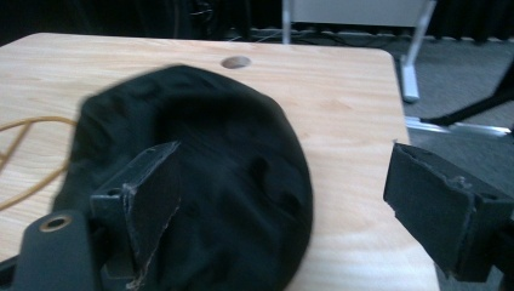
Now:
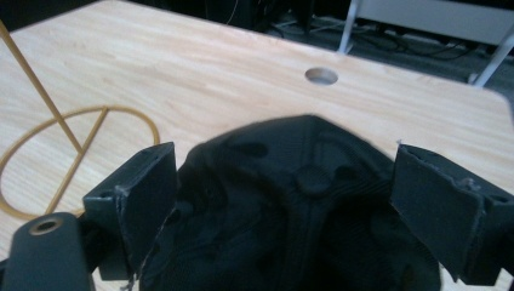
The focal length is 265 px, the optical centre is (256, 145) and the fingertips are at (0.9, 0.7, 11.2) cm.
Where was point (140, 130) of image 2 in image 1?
[64, 132]
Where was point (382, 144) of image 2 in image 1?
[284, 103]
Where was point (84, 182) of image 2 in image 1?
[7, 183]
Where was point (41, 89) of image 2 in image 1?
out of view
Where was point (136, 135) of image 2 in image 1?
[60, 137]
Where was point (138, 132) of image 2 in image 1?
[63, 134]
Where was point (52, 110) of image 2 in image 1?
out of view
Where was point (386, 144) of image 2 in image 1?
[288, 102]
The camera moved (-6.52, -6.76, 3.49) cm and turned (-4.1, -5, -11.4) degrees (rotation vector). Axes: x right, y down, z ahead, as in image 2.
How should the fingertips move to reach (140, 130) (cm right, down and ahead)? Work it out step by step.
Match in image 1: (64, 132)
Lens distortion: small
Corrected for the turn = (64, 132) rotated by (4.1, 5, 11.4) degrees = (103, 80)
Parallax in y = 80 − 130 = -50 px
Pixels from centre = 80 − 145 = -65 px
Depth = (focal length × move down − pixels from centre × move ahead) / parallax = (265 × (-6.76) − (-65) × 3.49) / (-50) = (-1791.4 − (-226.85)) / (-50) = -1564.55 / (-50) = 31.3 cm
Right of the camera = (x − centre x) × depth / focal length = (140 − 256) × 31.3 / 265 = -13.7 cm
Down from the camera = (y − centre y) × depth / focal length = (130 − 145) × 31.3 / 265 = -1.8 cm
From the fingertips = (right, down, depth) − fingertips = (-13.7, -1.8, 31.3) − (0.9, 0.7, 11.2) = (-14.6, -2.5, 20.1) cm
Between the fingers? no
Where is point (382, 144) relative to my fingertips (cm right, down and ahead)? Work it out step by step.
Match in image 1: (284, 103)
Lens distortion: small
Corrected for the turn = (284, 103) rotated by (4.1, 5, 11.4) degrees = (318, 92)
Parallax in x = 318 − 382 = -64 px
Pixels from centre = 318 − 256 = 62 px
Depth = (focal length × move right − pixels from centre × move ahead) / parallax = (265 × (-6.52) − 62 × 3.49) / (-64) = (-1727.8 − 216.38) / (-64) = -1944.18 / (-64) = 30.4 cm
Right of the camera ≈ 14.6 cm
Down from the camera ≈ 0.0 cm
From the fingertips = (right, down, depth) − fingertips = (14.6, 0.0, 30.4) − (0.9, 0.7, 11.2) = (13.7, -0.7, 19.2) cm
Between the fingers? no
